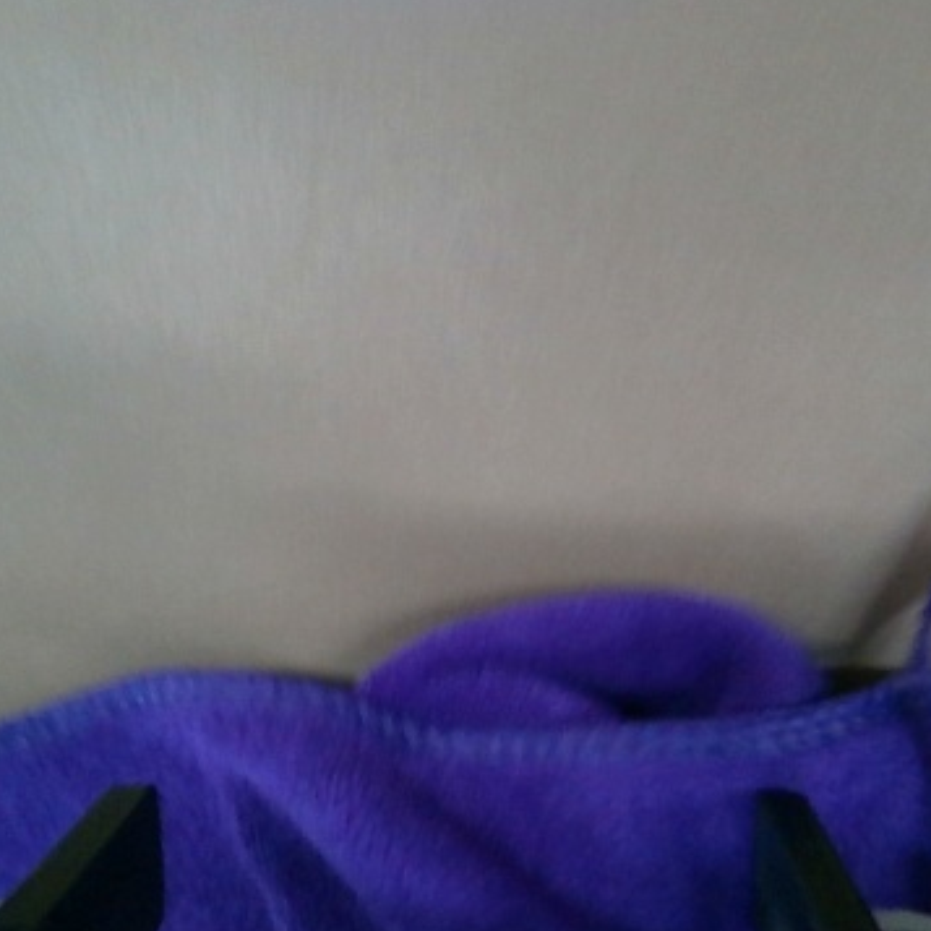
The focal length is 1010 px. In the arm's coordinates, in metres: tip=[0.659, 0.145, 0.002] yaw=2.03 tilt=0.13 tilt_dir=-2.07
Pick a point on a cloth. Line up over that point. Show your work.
Cloth: pixel (478, 856)
Where the gripper would land: (466, 812)
Offset right in the image ≈ 0.004 m
Offset up in the image ≈ -0.002 m
Image right, in the arm's axes = (cos(yaw), sin(yaw)) = (cos(2.03), sin(2.03)) = (-0.443, 0.896)
Image up, in the arm's axes = (-sin(yaw), cos(yaw)) = (-0.896, -0.443)
Move = offset right * image right + offset up * image up = 0.004 * (-0.443, 0.896) + (-0.002) * (-0.896, -0.443) = (0.000, 0.004) m
Goal = tip + move = (0.659, 0.145) + (0.000, 0.004) = (0.659, 0.149) m
Length of the move = sqrt(0.000^2 + 0.004^2) = 0.004 m
Already lined up (within 0.02 m)? 0.004 < 0.02, so yes
